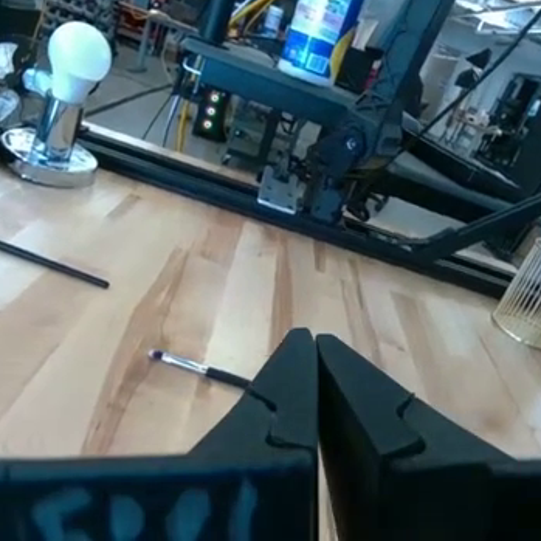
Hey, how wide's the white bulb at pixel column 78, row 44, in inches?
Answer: Maybe 2.2 inches.
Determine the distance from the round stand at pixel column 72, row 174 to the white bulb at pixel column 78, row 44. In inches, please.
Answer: It comes to 4.9 inches.
